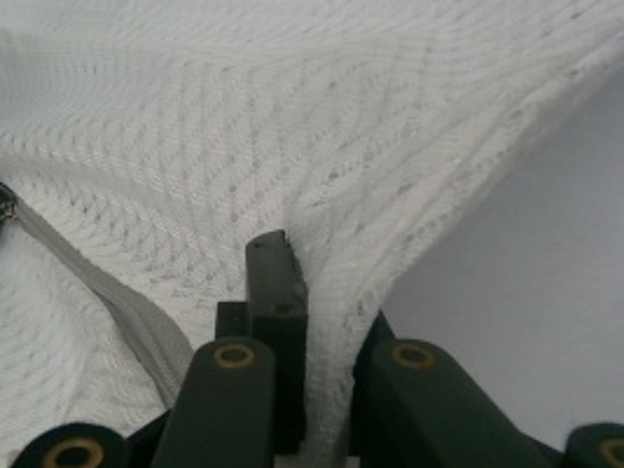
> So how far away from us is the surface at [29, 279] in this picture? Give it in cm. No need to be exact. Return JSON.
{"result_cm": 17}
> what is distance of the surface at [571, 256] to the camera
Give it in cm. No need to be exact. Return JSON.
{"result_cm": 12}
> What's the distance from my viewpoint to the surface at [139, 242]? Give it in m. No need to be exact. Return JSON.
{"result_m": 0.15}
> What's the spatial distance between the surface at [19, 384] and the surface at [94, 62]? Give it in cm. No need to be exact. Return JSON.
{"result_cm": 12}
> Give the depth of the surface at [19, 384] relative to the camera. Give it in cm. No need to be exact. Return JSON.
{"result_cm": 15}
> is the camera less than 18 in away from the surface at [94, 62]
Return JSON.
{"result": true}
